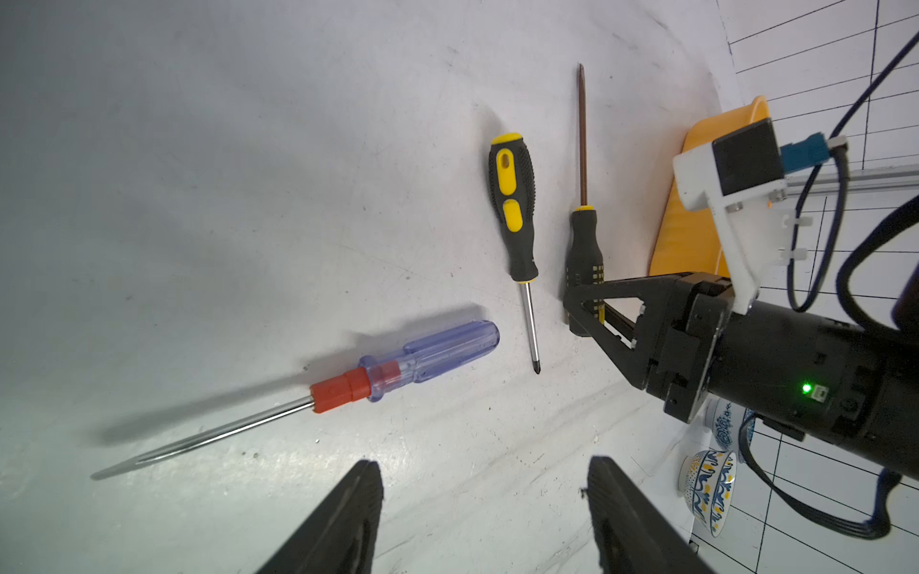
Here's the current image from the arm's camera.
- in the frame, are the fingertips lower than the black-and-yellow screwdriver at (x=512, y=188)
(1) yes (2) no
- 1
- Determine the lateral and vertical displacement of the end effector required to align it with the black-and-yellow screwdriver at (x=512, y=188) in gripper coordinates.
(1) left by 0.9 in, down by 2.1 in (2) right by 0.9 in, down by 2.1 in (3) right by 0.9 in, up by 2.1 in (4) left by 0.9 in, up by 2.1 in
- 3
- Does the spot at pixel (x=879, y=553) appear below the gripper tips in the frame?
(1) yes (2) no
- 1
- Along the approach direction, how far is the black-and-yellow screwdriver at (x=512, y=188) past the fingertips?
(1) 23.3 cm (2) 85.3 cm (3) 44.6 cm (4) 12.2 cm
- 4
